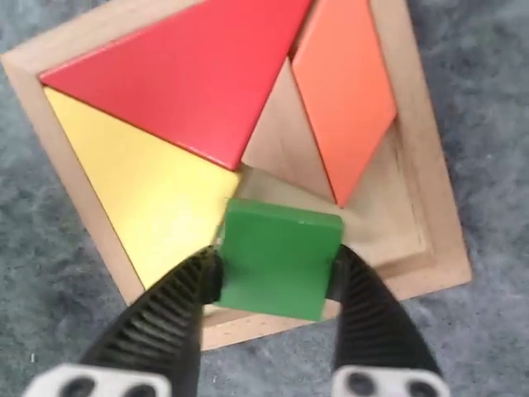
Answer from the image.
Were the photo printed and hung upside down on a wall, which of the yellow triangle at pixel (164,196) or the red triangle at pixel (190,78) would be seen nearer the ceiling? The yellow triangle
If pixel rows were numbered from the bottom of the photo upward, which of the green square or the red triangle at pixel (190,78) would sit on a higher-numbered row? The red triangle
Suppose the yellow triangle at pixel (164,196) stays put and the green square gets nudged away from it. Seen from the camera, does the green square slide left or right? Right
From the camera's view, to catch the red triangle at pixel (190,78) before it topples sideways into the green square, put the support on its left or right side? Right
